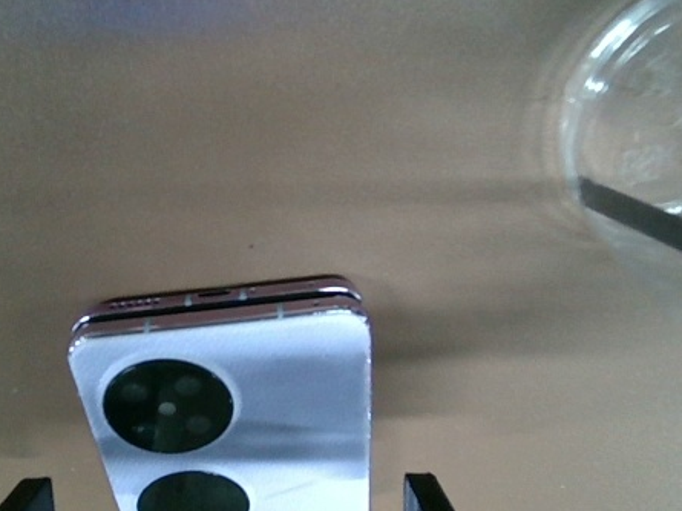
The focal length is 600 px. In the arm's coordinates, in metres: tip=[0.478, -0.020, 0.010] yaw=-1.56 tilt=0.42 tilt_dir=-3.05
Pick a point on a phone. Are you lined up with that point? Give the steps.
Phone: pixel (222, 427)
Where the gripper would land: (229, 482)
Offset right in the picture ≈ -0.001 m
Offset up in the picture ≈ 0.021 m
Picture right, in the arm's axes = (cos(yaw), sin(yaw)) = (cos(-1.56), sin(-1.56)) = (0.011, -1.000)
Picture up, in the arm's axes = (-sin(yaw), cos(yaw)) = (1.000, 0.011)
Move = offset right × picture right + offset up × picture up = -0.001 × (0.011, -1.000) + 0.021 × (1.000, 0.011) = (0.021, 0.001) m
Goal = tip + move = (0.478, -0.020) + (0.021, 0.001) = (0.499, -0.019) m
Length of the move = √(0.021² + 0.001²) = 0.021 m
Lined up (within 0.02 m)? 0.021 ≥ 0.02, so no
